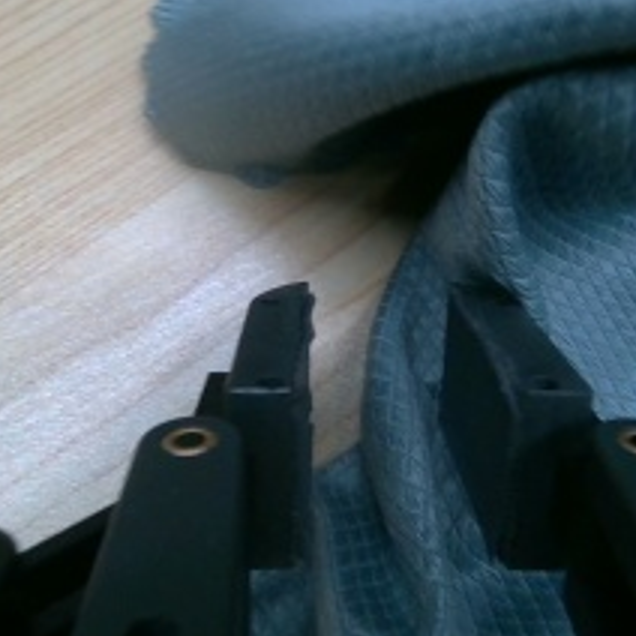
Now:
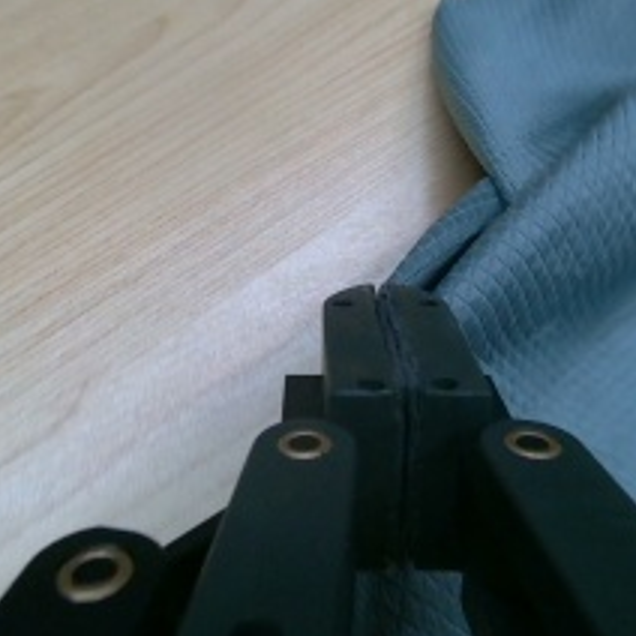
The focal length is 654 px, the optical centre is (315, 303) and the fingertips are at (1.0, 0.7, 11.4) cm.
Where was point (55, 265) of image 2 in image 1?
out of view
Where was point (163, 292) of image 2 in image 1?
[29, 222]
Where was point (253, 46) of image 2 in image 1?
out of view
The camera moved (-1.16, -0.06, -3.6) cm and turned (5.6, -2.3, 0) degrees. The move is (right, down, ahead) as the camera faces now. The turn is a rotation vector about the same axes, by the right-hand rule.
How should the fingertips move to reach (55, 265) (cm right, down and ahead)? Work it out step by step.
Same point in image 1: out of view, so can't triangulate
Depth by eye ≈ 16.6 cm
Right of the camera = (x − centre x) × depth / focal length = (55 − 315) × 16.6 / 654 = -6.6 cm
Down from the camera = (y − centre y) × depth / focal length = (265 − 303) × 16.6 / 654 = -1.0 cm
Offset = (right, down, depth) − fingertips = (-6.6, -1.0, 16.6) − (1.0, 0.7, 11.4) = (-7.6, -1.7, 5.2) cm
Would closing now pinch that exact spot? no
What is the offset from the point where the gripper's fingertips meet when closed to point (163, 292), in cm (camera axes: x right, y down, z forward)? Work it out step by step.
Same point in image 1: (29, 222)
Lens distortion: small
Without the rotation = (29, 222) rotated by (-5.6, 2.3, 0) degrees = (62, 287)
Parallax in x = 62 − 163 = -101 px
Pixels from centre = 62 − 315 = -253 px
Depth = (focal length × move right − pixels from centre × move ahead) / parallax = (654 × (-1.16) − (-253) × (-3.6)) / (-101) = (-758.64 − 910.8) / (-101) = -1669.44 / (-101) = 16.5 cm
Right of the camera = (x − centre x) × depth / focal length = (163 − 315) × 16.5 / 654 = -3.8 cm
Down from the camera = (y − centre y) × depth / focal length = (292 − 303) × 16.5 / 654 = -0.3 cm
Offset = (right, down, depth) − fingertips = (-3.8, -0.3, 16.5) − (1.0, 0.7, 11.4) = (-4.8, -1.0, 5.1) cm
Would closing now pinch that exact spot? no
